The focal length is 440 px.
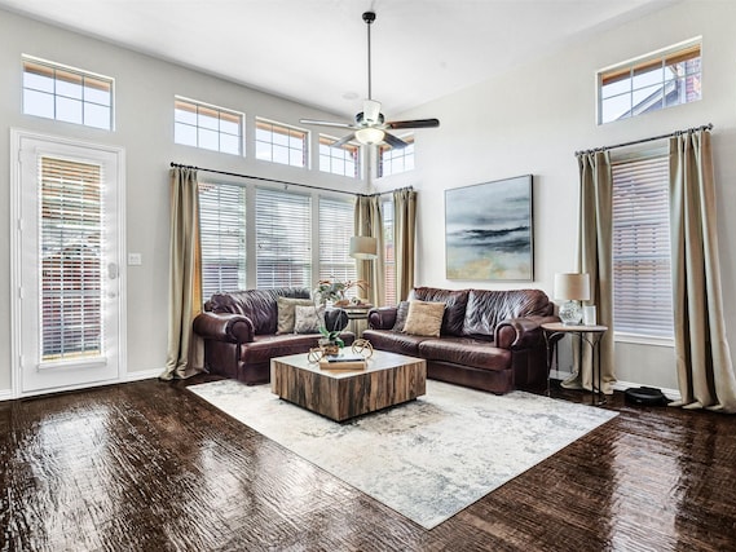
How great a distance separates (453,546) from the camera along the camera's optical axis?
1843mm

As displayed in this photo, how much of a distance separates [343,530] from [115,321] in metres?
3.78

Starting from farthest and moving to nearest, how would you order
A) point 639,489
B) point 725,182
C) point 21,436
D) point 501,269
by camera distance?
point 501,269, point 725,182, point 21,436, point 639,489

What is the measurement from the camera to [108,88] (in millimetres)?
4688

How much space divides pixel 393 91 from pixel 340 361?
3.95 m

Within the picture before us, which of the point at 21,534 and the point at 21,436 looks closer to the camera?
the point at 21,534

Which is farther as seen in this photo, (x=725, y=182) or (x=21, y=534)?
(x=725, y=182)

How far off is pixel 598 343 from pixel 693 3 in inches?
122

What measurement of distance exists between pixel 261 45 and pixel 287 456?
4083 millimetres

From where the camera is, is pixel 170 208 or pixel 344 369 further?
pixel 170 208

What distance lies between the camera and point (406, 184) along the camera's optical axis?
21.5ft

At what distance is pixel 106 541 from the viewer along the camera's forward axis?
186cm

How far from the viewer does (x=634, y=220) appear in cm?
431

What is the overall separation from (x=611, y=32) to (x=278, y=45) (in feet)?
11.0

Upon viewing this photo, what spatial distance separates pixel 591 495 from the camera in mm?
2250

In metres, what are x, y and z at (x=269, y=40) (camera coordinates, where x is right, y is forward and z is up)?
(-1.02, 4.52, 2.43)

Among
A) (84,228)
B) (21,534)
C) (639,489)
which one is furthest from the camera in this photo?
(84,228)

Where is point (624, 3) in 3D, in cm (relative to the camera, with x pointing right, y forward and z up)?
(226, 393, 241)

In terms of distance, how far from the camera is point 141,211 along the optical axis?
15.9 feet

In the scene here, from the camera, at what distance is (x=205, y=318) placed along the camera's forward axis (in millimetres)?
4966

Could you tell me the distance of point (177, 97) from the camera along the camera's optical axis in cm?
515

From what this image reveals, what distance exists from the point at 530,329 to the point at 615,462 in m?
1.67

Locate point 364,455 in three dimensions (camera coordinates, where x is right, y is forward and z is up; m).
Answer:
(-0.03, 2.73, -1.12)
